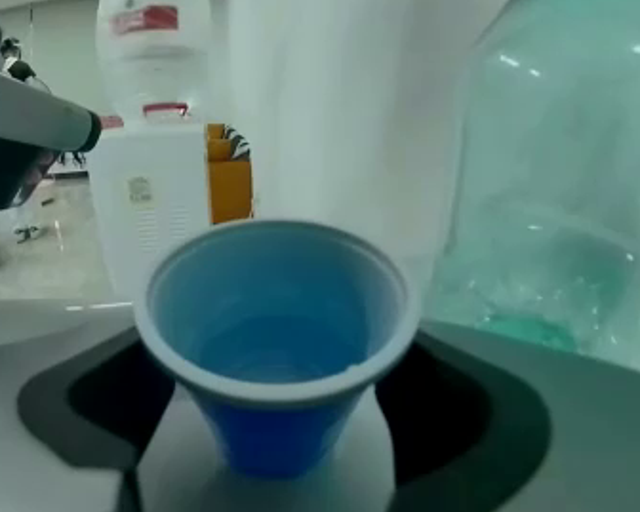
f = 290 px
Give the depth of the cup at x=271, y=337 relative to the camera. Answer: 0.127 metres.
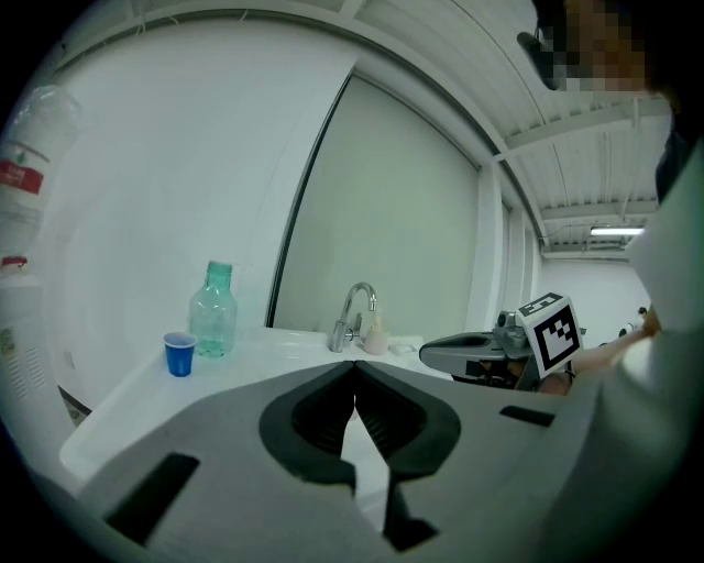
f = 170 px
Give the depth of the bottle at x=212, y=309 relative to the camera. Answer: 0.334 metres.
